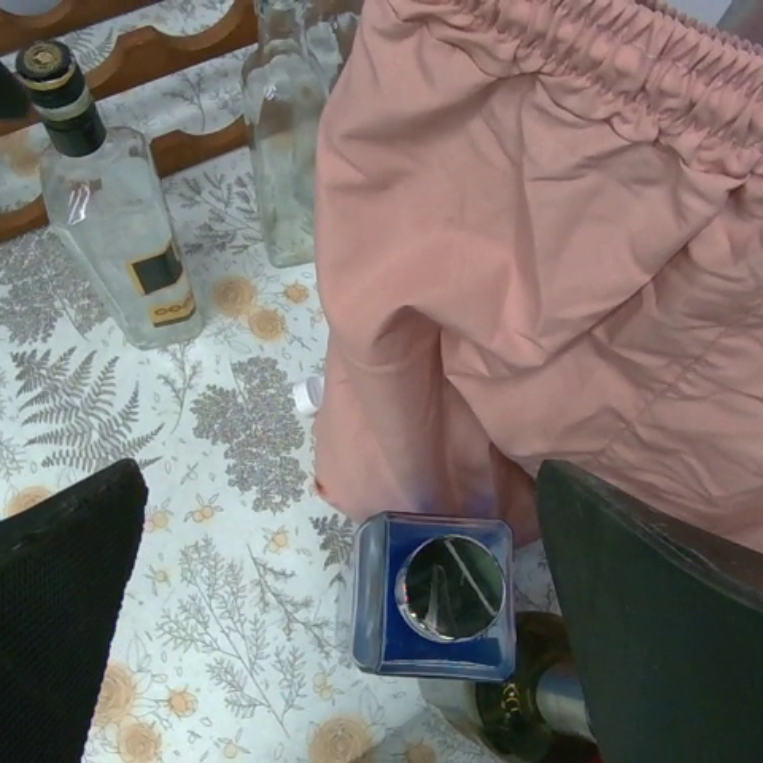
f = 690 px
After mirroring the image horizontally, which of the two has the larger x coordinate, the bottle @ <99, 174> or the small white cap @ <304, 385>?
[A] the bottle [B] the small white cap
Answer: A
Pick false or true: the small white cap @ <304, 385> is to the right of the bottle @ <99, 174>.
[A] true [B] false
Answer: A
Scanning this photo from top to bottom, which of the small white cap @ <304, 385> or the bottle @ <99, 174> do you reach last?
[A] the small white cap [B] the bottle
Answer: A
